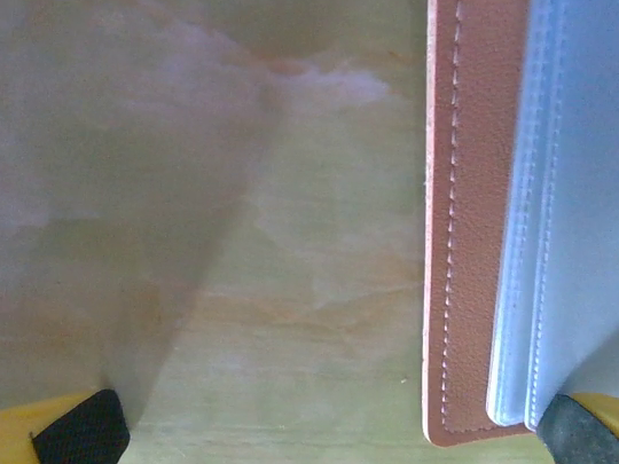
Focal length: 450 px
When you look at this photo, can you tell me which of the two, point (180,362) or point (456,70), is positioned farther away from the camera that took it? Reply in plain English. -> Point (180,362) lies farther out.
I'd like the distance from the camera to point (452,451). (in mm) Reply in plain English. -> It's about 101 millimetres away.
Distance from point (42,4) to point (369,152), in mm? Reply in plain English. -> Estimated: 53 millimetres.
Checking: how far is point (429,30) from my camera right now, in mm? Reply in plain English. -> Depth: 68 millimetres.
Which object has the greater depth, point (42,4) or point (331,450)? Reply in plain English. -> Looks like point (331,450).
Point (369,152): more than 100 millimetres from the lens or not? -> no
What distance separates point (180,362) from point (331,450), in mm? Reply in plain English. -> Somewhere around 40 millimetres.
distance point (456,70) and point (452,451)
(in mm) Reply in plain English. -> I'd say 83 millimetres.
